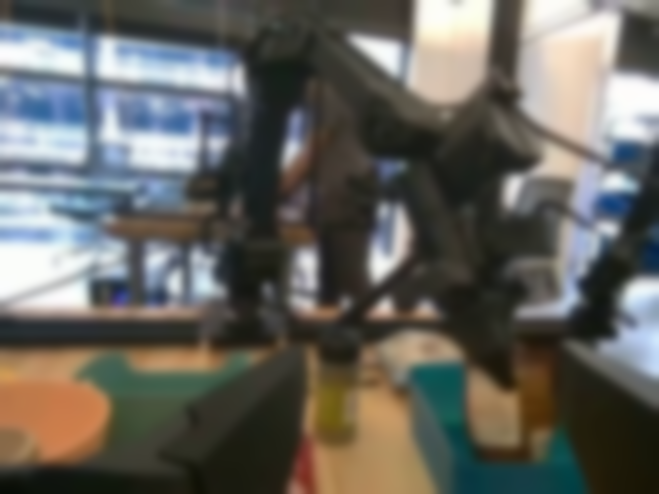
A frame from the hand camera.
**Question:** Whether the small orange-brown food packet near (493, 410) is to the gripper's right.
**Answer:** yes

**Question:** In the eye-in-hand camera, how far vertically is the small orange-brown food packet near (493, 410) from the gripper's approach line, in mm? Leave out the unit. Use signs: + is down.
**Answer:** +184

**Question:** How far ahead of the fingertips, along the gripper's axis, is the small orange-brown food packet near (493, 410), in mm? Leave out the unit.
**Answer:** 248

